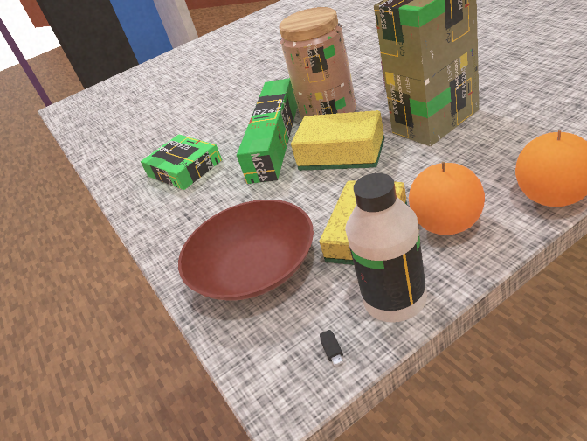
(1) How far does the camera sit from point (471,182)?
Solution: 0.456 meters.
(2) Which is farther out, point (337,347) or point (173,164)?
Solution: Point (173,164).
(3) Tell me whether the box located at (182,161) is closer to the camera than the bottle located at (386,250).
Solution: No.
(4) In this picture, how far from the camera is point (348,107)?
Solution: 0.694 meters.
